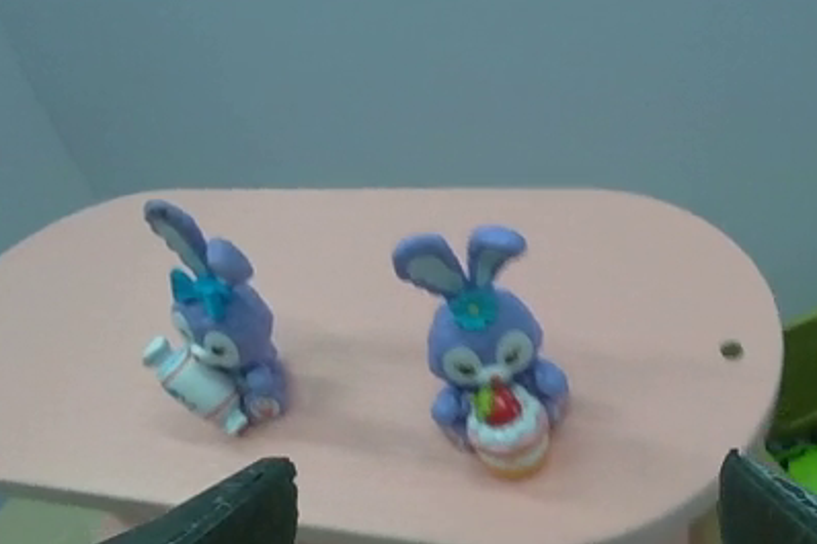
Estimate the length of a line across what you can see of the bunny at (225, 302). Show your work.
Actual size ≈ 3.0 cm
Edge pixels: (175, 325), (254, 290)
Size in pixels = √((254 - 175)² + (325 - 290)²) = 86 px
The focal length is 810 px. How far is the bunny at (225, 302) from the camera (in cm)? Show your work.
Distance from the camera = focal length · actual size / size in pixels = 810 · 3.0 / 86 = 28.3 cm
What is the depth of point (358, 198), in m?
0.39
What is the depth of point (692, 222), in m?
0.34
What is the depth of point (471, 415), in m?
0.26
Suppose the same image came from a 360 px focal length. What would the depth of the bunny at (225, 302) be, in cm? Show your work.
Distance from the camera = focal length · actual size / size in pixels = 360 · 3.0 / 86 = 12.6 cm
